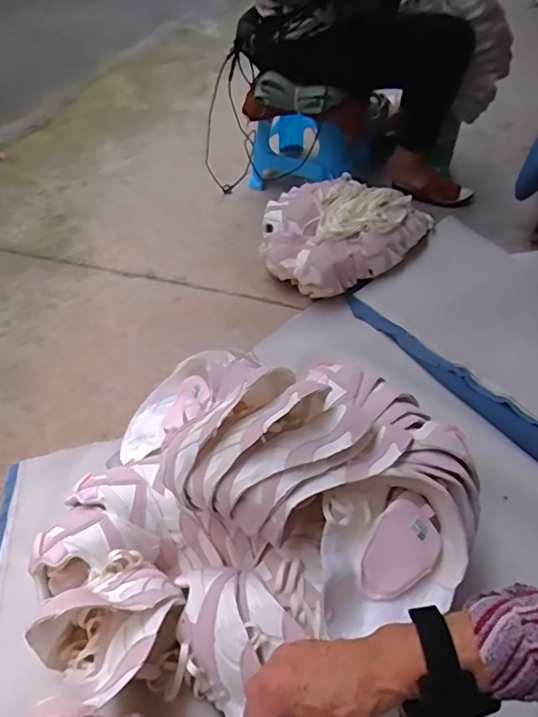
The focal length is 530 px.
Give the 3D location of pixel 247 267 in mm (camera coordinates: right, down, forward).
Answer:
(-57, -244, 1422)

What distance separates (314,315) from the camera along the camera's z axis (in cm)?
128.7

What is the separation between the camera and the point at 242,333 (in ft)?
3.921

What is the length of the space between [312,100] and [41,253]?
0.853 m

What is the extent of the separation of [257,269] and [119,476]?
774 mm

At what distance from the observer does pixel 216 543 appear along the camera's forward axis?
766mm

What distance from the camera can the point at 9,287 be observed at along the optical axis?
1366 millimetres

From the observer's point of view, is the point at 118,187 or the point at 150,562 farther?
the point at 118,187

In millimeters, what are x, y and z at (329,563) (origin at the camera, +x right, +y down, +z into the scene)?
(69, 237, 614)

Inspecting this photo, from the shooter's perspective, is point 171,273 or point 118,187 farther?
point 118,187

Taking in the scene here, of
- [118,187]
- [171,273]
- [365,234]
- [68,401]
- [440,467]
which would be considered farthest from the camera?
[118,187]

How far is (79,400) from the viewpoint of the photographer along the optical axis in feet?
3.549

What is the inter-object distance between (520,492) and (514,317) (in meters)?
0.471

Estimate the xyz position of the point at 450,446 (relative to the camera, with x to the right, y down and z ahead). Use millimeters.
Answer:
(247, 121, 726)

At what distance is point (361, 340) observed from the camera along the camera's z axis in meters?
1.221

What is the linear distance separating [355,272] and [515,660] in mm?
1013

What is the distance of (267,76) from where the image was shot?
4.692ft

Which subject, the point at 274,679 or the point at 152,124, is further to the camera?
the point at 152,124

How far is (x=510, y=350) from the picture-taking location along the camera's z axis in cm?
119.5

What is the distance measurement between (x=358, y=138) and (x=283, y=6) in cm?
42.1

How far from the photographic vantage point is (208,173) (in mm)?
1678

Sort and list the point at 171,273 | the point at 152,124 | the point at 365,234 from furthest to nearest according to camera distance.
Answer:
1. the point at 152,124
2. the point at 171,273
3. the point at 365,234

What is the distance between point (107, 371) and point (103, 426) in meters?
0.155
